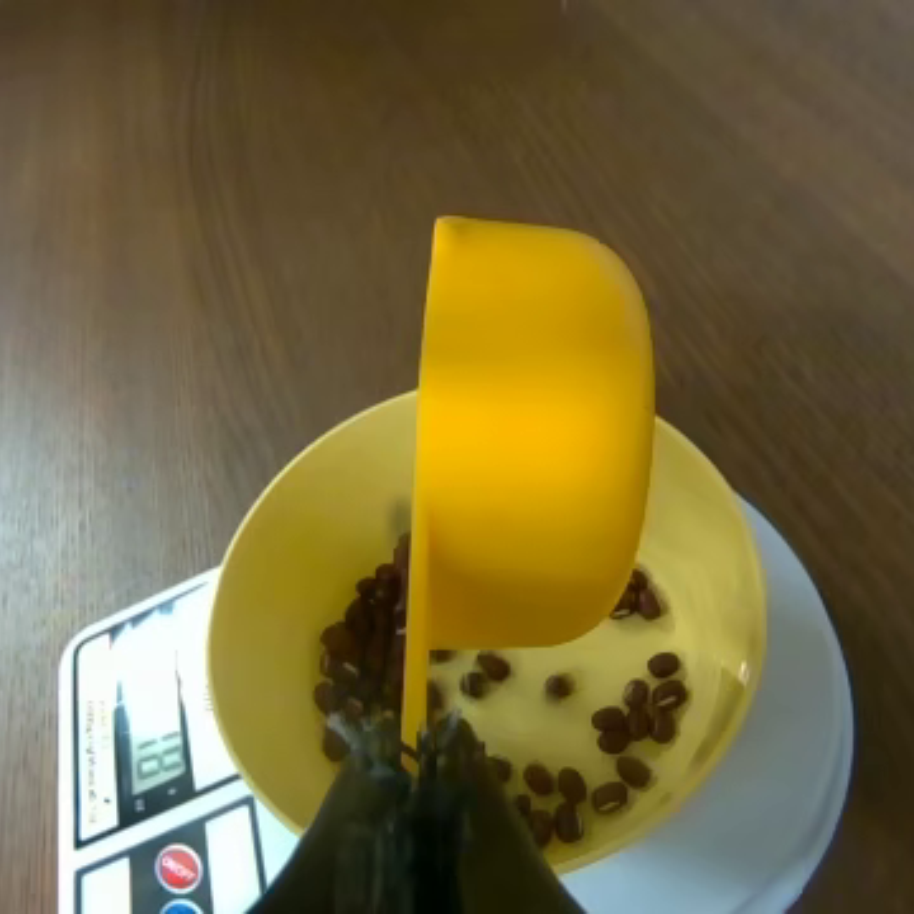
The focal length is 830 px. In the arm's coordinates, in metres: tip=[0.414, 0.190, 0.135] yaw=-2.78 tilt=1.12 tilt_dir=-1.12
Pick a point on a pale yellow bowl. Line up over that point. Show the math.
Pale yellow bowl: pixel (321, 529)
Going straight down, the gripper lands: below the image
Offset right in the image ≈ -0.043 m
Offset up in the image ≈ 0.089 m
Image right, in the arm's axes = (cos(yaw), sin(yaw)) = (cos(-2.78), sin(-2.78)) = (-0.935, -0.354)
Image up, in the arm's axes = (-sin(yaw), cos(yaw)) = (0.354, -0.935)
Move = offset right × image right + offset up × image up = -0.043 × (-0.935, -0.354) + 0.089 × (0.354, -0.935) = (0.072, -0.068) m
Goal = tip + move = (0.414, 0.190) + (0.072, -0.068) = (0.486, 0.122) m
Length of the move = √(0.072² + (-0.068)²) = 0.099 m
Lined up already (within 0.02 m)? 0.099 ≥ 0.02, so no
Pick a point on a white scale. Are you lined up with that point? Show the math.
White scale: pixel (173, 846)
Going straight down, the gripper lands: below the image
Offset right in the image ≈ -0.094 m
Offset up in the image ≈ 0.026 m
Image right, in the arm's axes = (cos(yaw), sin(yaw)) = (cos(-2.78), sin(-2.78)) = (-0.935, -0.354)
Image up, in the arm's axes = (-sin(yaw), cos(yaw)) = (0.354, -0.935)
Move = offset right × image right + offset up × image up = -0.094 × (-0.935, -0.354) + 0.026 × (0.354, -0.935) = (0.097, 0.009) m
Goal = tip + move = (0.414, 0.190) + (0.097, 0.009) = (0.511, 0.199) m
Length of the move = √(0.097² + 0.009²) = 0.097 m
Lined up (within 0.02 m)? 0.097 ≥ 0.02, so no
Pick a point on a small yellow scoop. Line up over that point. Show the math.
Small yellow scoop: pixel (483, 503)
Going straight down, the gripper lands: below the image
Offset right in the image ≈ 0.009 m
Offset up in the image ≈ 0.026 m
Image right, in the arm's axes = (cos(yaw), sin(yaw)) = (cos(-2.78), sin(-2.78)) = (-0.935, -0.354)
Image up, in the arm's axes = (-sin(yaw), cos(yaw)) = (0.354, -0.935)
Move = offset right × image right + offset up × image up = 0.009 × (-0.935, -0.354) + 0.026 × (0.354, -0.935) = (0.001, -0.027) m
Goal = tip + move = (0.414, 0.190) + (0.001, -0.027) = (0.415, 0.163) m
Length of the move = √(0.001² + (-0.027)²) = 0.027 m
Lined up already (within 0.02 m)? 0.027 ≥ 0.02, so no
